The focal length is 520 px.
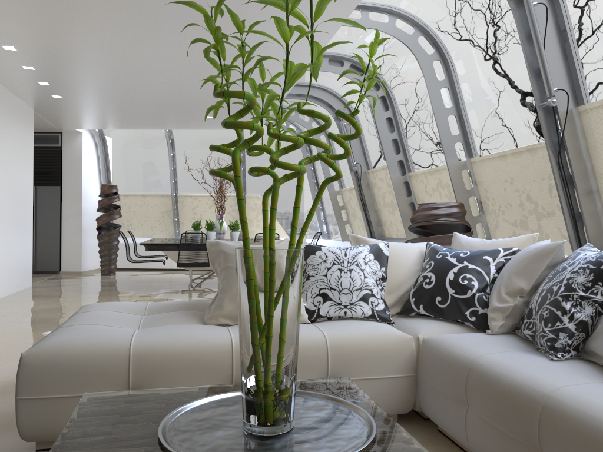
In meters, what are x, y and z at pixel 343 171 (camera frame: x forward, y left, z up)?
(9.78, -0.79, 1.02)

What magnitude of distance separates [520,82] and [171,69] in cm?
398

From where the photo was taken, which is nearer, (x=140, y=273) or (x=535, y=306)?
(x=535, y=306)

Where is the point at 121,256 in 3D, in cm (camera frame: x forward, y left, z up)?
(1164, 401, -69)

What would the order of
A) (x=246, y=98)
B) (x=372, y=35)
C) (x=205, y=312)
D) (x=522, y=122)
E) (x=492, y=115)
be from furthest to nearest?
(x=372, y=35), (x=492, y=115), (x=522, y=122), (x=205, y=312), (x=246, y=98)

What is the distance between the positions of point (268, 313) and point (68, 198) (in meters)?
10.4

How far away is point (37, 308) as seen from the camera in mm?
6299

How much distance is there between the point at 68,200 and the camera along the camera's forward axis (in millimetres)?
10678

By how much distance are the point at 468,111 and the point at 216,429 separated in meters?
4.73

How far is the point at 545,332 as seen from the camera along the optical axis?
2128 mm

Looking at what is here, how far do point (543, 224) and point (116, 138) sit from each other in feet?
30.9

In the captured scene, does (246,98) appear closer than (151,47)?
Yes

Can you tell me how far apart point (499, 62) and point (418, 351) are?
3.22 metres

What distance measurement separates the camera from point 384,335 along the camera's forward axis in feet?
8.64

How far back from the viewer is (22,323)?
5311mm

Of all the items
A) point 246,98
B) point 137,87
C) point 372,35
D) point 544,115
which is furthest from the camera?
point 137,87

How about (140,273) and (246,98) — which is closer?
(246,98)

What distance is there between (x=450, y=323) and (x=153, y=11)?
3.69m

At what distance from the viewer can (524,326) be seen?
235 centimetres

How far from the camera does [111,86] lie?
7110 mm

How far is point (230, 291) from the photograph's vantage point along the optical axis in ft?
9.32

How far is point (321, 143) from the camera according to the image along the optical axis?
60.5 inches

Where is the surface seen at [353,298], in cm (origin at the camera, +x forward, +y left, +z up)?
(288, -28, -40)
